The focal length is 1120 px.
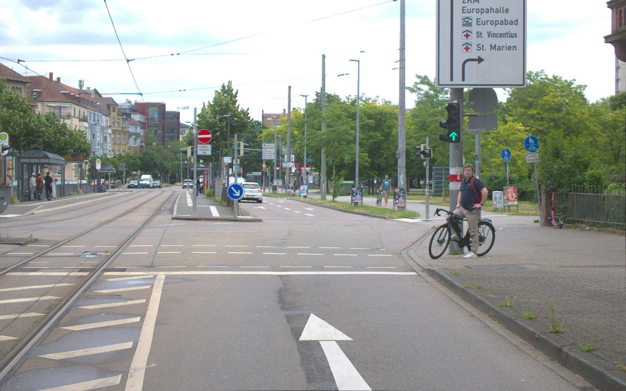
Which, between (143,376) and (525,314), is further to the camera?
(525,314)

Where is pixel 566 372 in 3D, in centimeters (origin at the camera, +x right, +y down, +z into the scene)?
(202, 142, 881)

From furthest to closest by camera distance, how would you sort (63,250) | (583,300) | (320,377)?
(63,250) → (583,300) → (320,377)

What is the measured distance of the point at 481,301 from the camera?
13111mm

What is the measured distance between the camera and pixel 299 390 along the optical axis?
7.83 metres

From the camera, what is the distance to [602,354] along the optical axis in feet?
28.6

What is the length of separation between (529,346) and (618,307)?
6.90 ft

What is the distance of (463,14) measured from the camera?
73.3ft

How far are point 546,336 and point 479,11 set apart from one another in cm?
1338

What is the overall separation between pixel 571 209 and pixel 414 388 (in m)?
26.1

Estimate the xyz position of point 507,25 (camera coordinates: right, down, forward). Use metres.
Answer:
(3.92, -3.30, 22.30)

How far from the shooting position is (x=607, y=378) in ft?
26.6

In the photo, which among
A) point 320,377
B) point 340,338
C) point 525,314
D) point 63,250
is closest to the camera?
point 320,377

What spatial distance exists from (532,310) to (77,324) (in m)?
4.59

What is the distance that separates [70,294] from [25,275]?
104 inches

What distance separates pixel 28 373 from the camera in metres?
8.42

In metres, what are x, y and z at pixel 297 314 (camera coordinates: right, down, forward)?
(-0.14, 1.31, 11.94)

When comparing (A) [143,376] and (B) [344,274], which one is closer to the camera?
(A) [143,376]

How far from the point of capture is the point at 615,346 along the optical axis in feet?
30.2

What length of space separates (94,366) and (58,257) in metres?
11.6

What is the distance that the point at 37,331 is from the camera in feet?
35.1

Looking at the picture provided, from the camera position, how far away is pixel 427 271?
1765 centimetres

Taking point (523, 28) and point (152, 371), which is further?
point (523, 28)
